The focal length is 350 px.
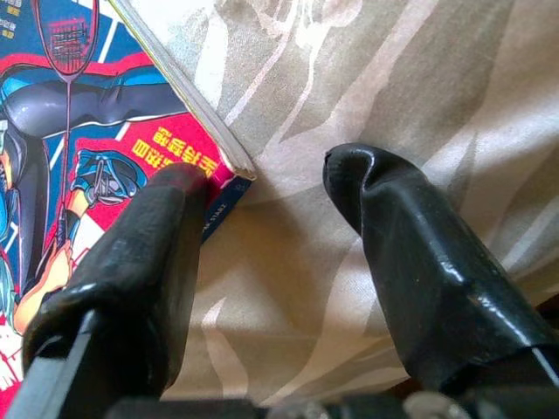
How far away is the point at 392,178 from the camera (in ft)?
0.24

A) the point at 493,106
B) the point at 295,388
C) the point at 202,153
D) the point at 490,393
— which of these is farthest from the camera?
the point at 295,388

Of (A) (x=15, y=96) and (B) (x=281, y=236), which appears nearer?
(B) (x=281, y=236)

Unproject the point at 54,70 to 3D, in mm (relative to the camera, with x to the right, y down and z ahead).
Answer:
(-82, -51, 128)

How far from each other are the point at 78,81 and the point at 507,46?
0.433 feet

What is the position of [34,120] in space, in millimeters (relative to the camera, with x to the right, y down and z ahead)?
(-95, -34, 135)

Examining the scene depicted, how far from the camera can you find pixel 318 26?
9.3 cm

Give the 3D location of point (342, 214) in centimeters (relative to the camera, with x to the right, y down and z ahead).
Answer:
(1.9, 0.2, 9.5)

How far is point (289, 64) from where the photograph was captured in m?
0.10

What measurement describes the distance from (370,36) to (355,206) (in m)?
0.04

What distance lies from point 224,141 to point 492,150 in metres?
0.07

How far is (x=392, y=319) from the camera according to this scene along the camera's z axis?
2.96 inches

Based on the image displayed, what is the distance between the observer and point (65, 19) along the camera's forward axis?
0.12m

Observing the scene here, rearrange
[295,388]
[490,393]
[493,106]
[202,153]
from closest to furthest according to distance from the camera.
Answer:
[490,393] < [493,106] < [202,153] < [295,388]

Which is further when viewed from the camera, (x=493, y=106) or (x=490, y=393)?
(x=493, y=106)

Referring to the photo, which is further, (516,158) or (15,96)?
(15,96)

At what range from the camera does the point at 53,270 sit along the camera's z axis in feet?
0.47

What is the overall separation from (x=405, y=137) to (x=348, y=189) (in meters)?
0.02

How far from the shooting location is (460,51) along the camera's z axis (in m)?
0.08

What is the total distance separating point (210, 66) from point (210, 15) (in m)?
0.01

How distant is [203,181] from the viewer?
89 millimetres

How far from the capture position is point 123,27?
0.11 meters

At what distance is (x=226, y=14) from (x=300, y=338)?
10.7cm
